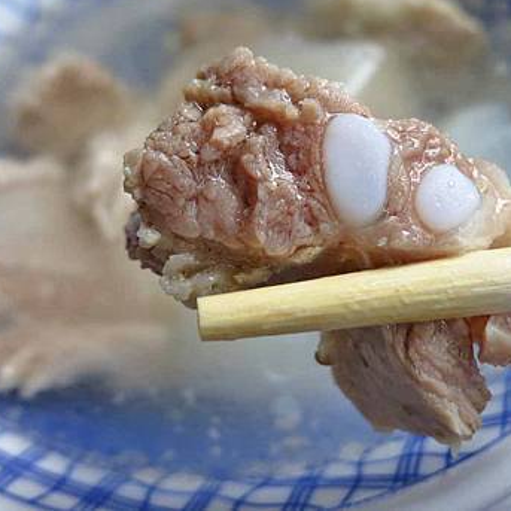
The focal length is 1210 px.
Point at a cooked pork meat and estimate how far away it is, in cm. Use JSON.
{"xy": [329, 218], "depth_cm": 16.5}
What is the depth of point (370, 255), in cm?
17.1
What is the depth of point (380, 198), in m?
0.17
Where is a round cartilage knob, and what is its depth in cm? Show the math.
Position in the image: (355, 169)
Opposite edges: (350, 113), (361, 225)
Apparent size = sqrt((361 - 350)^2 + (225 - 113)^2) = 113 px
True size: about 1.5 cm
Depth = focal length * true size / apparent size = 1210 * 1.5 / 113 = 16.1 cm
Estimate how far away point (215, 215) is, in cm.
16.4
